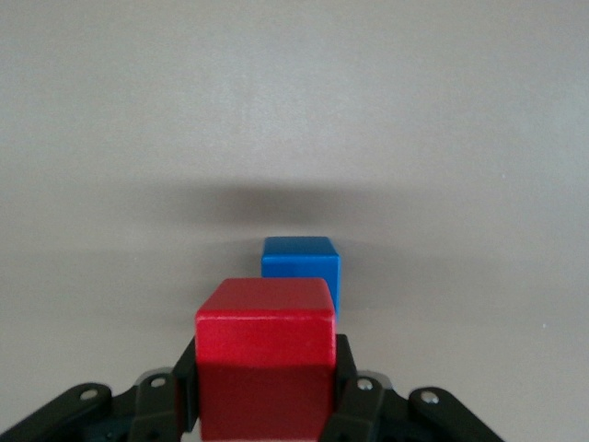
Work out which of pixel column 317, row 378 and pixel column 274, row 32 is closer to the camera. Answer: Pixel column 317, row 378.
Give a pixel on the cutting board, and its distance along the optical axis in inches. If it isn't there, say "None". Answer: None
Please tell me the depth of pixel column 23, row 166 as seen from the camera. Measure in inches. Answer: 9.7 inches.
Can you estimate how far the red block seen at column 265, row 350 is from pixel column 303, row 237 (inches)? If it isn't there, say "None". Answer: 5.7 inches.
